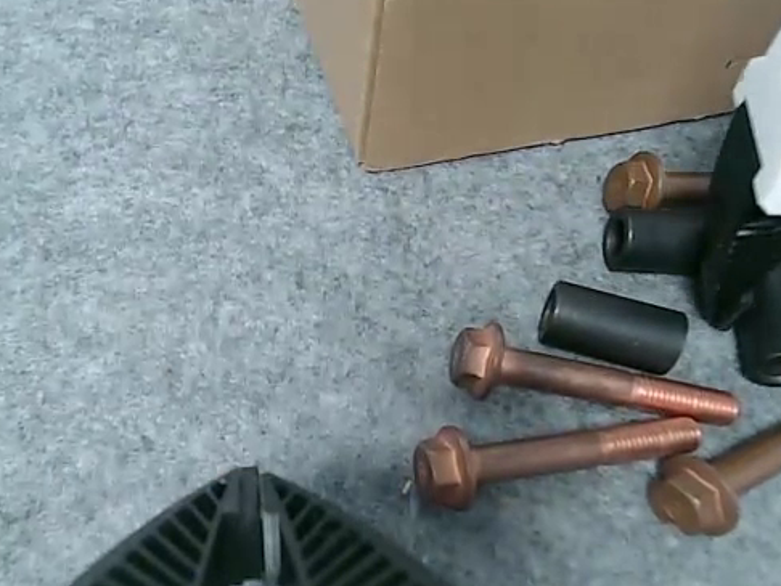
Looking at the sleeves at pixel (613, 325), how wide is it?
1. 1.8 centimetres 2. 2.8 centimetres
-> 1
